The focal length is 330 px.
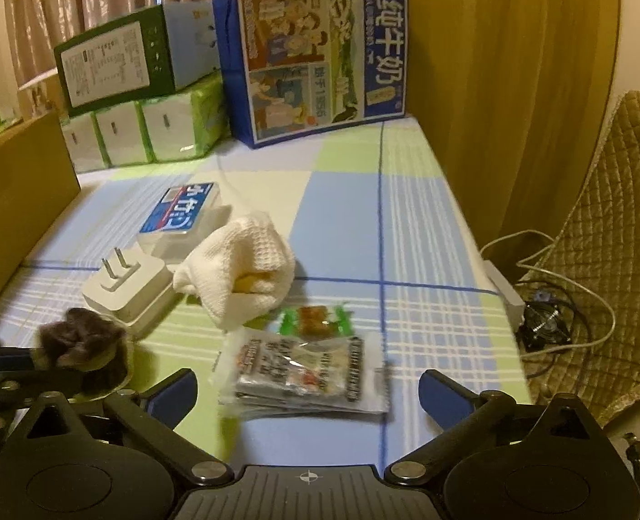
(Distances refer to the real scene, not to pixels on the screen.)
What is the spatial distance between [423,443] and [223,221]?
0.24 m

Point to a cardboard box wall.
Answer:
[0, 203]

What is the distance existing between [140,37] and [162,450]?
0.45 m

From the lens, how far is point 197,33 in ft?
1.24

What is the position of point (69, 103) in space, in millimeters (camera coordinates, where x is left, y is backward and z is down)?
(366, -363, -245)

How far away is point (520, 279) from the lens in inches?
28.30

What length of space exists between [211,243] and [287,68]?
0.31 meters

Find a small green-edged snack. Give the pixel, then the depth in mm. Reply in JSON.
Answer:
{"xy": [316, 317], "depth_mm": 200}

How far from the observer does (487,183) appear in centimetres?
65.4

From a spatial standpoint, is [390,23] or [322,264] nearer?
[322,264]

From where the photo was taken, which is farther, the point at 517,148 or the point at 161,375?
the point at 517,148

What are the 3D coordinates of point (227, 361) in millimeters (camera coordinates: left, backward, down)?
(49, -168, 53)

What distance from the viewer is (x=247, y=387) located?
6.16 inches

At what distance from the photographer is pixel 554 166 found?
60.6cm

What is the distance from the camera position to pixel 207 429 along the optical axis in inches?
6.13

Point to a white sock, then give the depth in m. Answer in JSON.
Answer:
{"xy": [241, 257], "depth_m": 0.195}

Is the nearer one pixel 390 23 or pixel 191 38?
pixel 191 38

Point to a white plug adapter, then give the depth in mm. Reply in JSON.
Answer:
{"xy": [127, 289], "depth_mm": 201}

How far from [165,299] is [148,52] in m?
0.33

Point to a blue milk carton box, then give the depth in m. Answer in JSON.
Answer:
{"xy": [323, 62], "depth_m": 0.410}

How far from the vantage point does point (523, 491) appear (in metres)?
0.04

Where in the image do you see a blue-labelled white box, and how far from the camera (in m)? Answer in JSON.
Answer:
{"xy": [181, 214], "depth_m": 0.258}

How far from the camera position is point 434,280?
0.24 meters
